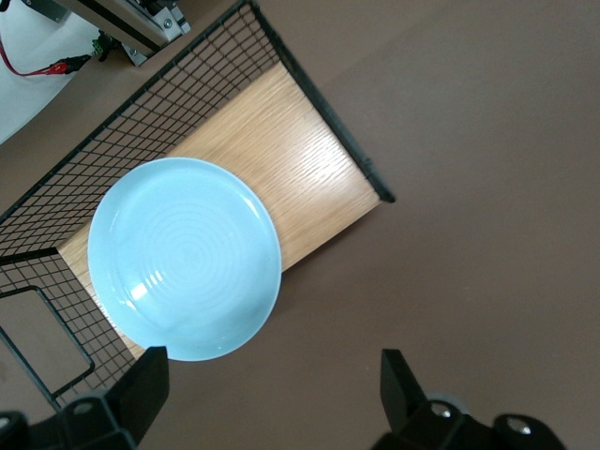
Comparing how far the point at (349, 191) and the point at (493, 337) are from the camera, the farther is the point at (493, 337).
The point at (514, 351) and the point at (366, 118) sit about 352 millimeters from each other.
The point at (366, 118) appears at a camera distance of 461 millimeters.
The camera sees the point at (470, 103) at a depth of 441 millimeters.
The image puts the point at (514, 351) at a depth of 460 millimeters.
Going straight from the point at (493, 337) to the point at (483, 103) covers 295 millimeters.
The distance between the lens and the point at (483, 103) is 438 millimeters.
